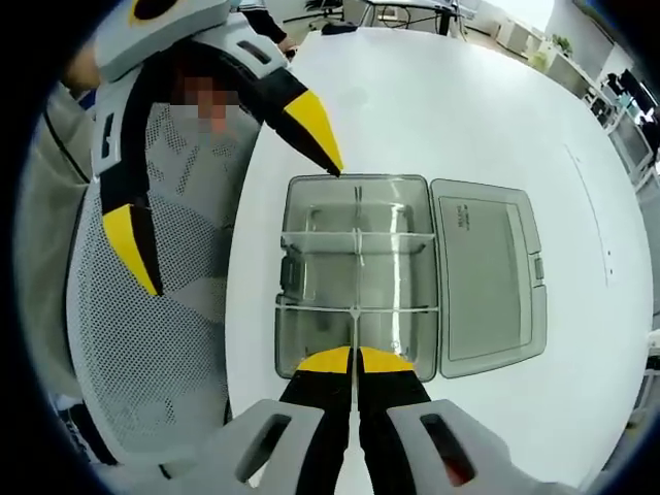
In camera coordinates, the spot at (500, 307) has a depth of 6.4 inches.
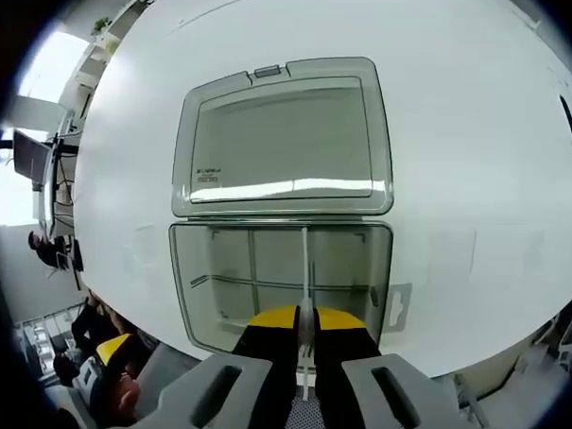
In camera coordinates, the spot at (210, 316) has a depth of 7.0 inches.
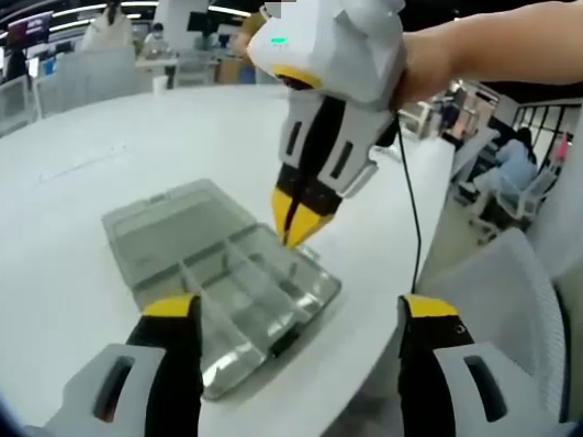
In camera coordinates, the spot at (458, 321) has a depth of 3.0 inches.
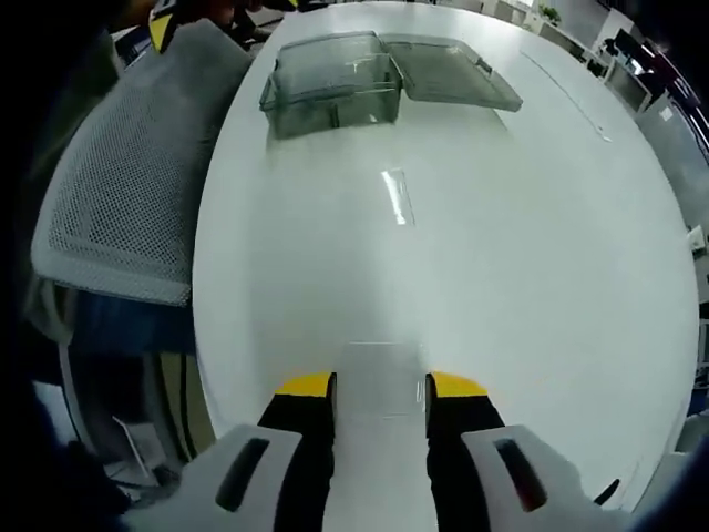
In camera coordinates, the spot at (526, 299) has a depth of 5.6 inches.
